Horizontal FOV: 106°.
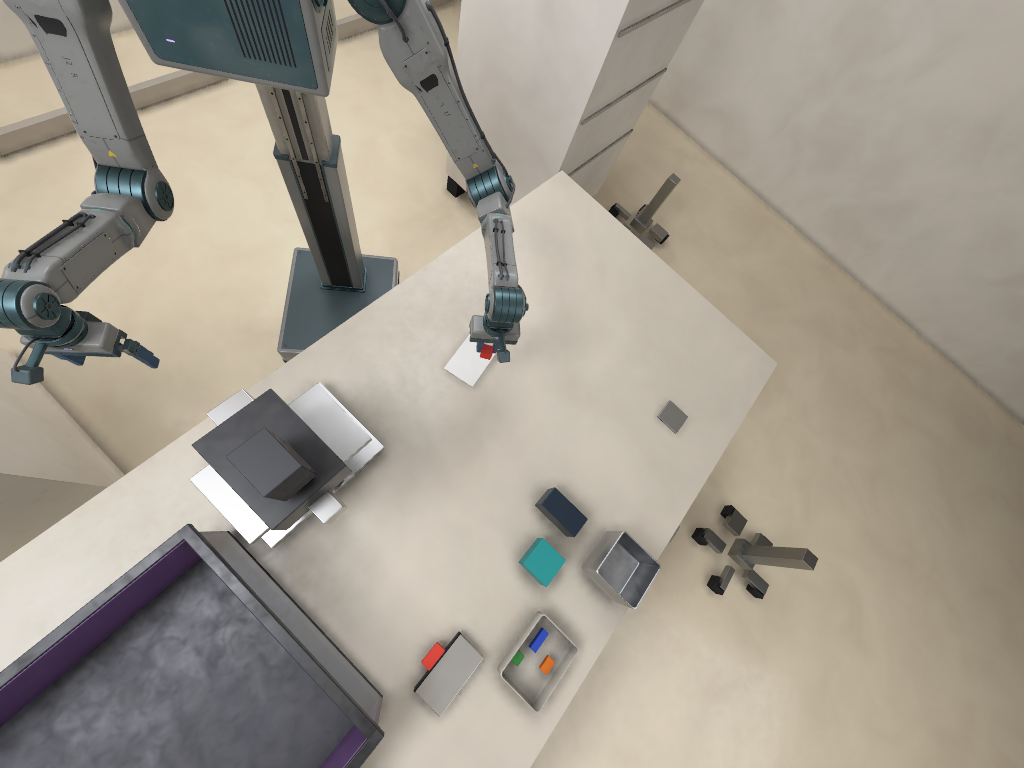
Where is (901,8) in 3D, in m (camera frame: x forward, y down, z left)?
(2.043, -1.972, -2.046)

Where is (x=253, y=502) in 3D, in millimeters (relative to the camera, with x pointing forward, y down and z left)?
(608, 185, 404)

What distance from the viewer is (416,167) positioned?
2347 millimetres

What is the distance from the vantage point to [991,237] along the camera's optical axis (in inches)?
92.98

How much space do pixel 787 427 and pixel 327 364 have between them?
8.316 feet

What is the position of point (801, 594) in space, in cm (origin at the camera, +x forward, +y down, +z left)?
(200.0, 108.2, -148.8)

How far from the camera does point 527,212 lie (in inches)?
55.23

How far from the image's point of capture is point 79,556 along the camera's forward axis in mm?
804

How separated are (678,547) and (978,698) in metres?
1.822

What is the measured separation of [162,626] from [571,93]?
1.945 meters

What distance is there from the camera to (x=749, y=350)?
1.430 meters

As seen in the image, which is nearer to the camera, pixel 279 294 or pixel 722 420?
pixel 722 420

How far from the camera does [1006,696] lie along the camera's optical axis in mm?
2079

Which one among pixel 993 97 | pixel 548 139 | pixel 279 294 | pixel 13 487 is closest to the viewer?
pixel 13 487

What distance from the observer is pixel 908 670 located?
1.997 metres

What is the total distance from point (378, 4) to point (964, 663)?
145.04 inches

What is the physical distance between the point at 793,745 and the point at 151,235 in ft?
12.370

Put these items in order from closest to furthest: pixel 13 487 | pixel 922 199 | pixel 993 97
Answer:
pixel 13 487, pixel 993 97, pixel 922 199

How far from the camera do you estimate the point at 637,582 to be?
3.304 feet

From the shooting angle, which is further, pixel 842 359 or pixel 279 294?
pixel 842 359

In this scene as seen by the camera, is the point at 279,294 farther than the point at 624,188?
No

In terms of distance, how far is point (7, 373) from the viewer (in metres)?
1.401

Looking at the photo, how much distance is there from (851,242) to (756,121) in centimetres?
111.7
